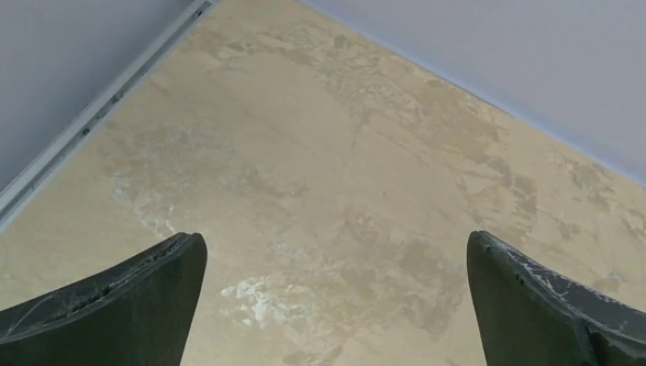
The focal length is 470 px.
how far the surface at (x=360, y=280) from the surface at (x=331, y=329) roughly 2.1 inches
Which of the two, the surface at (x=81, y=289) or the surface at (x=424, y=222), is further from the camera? the surface at (x=424, y=222)
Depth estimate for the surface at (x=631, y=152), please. roughly 21.7 inches
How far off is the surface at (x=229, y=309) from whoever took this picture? roughly 16.7 inches
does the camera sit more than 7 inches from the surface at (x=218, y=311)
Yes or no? yes
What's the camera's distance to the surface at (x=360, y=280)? roughly 18.0 inches
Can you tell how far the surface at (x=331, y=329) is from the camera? roughly 17.1 inches
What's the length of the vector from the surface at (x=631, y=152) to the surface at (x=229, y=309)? roughly 19.8 inches
